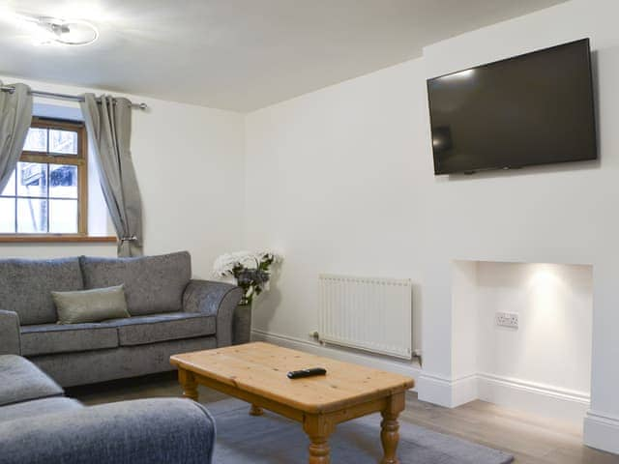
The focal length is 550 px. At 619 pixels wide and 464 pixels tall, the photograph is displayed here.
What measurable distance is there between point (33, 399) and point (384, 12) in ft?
8.24

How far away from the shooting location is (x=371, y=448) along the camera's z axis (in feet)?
8.91

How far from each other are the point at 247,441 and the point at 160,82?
2900 millimetres

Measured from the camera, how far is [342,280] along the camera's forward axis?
4.27 meters

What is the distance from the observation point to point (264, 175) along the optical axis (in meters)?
5.25

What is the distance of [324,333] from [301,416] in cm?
224

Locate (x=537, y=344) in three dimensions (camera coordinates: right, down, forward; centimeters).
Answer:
(135, 67, 328)

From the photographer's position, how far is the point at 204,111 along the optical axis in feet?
17.2

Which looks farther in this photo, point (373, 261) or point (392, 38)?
point (373, 261)

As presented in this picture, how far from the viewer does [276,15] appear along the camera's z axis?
304cm

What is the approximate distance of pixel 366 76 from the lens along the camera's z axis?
4.19 metres

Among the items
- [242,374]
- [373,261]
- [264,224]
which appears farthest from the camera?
[264,224]

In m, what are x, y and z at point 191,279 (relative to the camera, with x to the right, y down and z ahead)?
(-0.99, 0.40, 4.60)

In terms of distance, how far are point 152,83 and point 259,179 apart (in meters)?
1.37

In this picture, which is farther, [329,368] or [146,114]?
[146,114]

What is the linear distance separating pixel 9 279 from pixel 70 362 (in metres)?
0.80

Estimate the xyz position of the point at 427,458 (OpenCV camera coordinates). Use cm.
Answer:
(55, 106, 258)

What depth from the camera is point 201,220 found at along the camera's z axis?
521 centimetres

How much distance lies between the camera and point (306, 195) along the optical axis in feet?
15.6

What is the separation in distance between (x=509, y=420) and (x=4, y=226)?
12.9ft

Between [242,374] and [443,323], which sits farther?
[443,323]

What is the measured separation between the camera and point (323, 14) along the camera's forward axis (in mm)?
3025

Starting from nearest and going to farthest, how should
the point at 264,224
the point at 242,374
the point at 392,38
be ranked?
the point at 242,374 < the point at 392,38 < the point at 264,224
